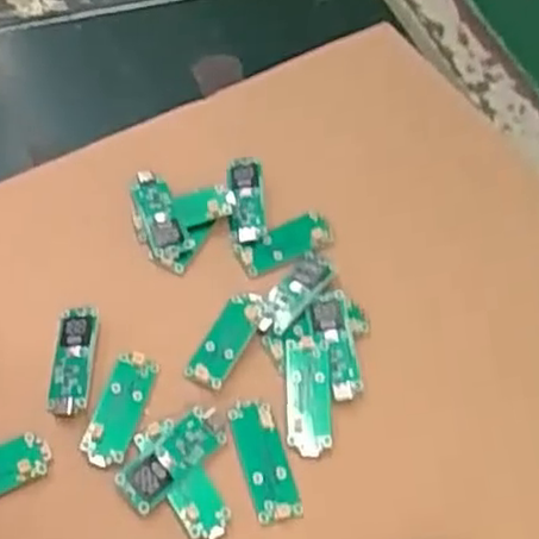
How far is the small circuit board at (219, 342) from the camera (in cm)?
36.2
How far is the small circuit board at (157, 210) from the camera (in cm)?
39.8
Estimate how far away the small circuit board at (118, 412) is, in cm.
34.5
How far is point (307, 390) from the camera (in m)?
0.35
